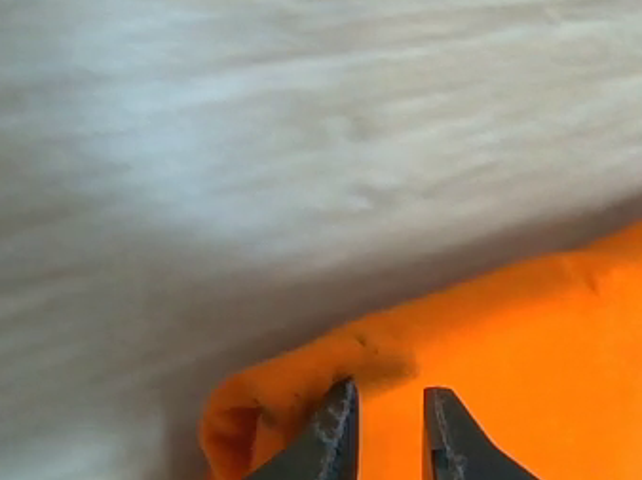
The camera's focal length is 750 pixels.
Projected onto the approach axis, the distance from the fingertips to the orange cloth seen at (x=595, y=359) comes to 4.3cm.
Aligning the TCP with the orange cloth requires a shift to the right.
